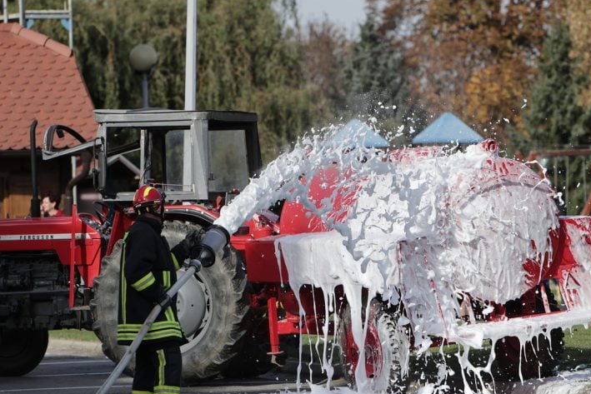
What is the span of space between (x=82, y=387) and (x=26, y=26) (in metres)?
17.8

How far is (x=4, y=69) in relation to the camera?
89.6 feet

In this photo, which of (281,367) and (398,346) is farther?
(281,367)

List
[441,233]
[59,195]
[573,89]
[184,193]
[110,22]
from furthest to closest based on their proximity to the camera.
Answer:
[573,89] → [110,22] → [59,195] → [184,193] → [441,233]

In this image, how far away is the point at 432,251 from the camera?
42.2ft

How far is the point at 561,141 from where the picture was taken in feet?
170

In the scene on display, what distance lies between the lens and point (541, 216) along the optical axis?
43.6 ft

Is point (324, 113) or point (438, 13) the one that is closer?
point (324, 113)

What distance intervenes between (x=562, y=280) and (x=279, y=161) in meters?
2.63

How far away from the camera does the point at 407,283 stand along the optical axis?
12.7m

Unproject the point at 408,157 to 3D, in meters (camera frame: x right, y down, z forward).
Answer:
(0.97, -0.35, 13.64)

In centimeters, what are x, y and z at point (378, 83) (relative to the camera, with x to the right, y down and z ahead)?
(366, -498, 6932)

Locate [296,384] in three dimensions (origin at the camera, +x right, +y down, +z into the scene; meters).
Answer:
(0.01, 1.75, 14.80)

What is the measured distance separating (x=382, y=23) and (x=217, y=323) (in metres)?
48.6

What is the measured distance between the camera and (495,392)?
536 inches

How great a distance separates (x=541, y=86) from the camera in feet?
168

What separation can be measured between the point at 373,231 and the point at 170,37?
80.1 feet

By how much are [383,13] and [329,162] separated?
43953 mm

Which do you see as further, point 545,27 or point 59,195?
point 545,27

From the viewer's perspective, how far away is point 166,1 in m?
36.9

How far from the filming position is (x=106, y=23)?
3528 centimetres

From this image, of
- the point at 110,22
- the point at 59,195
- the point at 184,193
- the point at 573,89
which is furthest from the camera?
the point at 573,89

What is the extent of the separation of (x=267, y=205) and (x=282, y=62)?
24.6 meters
